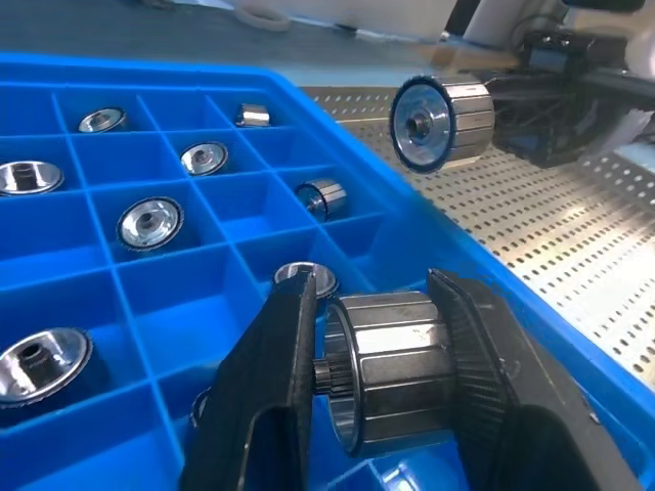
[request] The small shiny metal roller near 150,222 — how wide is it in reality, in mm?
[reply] Something like 32mm.
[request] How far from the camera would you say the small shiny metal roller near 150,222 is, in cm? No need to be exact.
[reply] The camera is 20cm from the small shiny metal roller near 150,222.
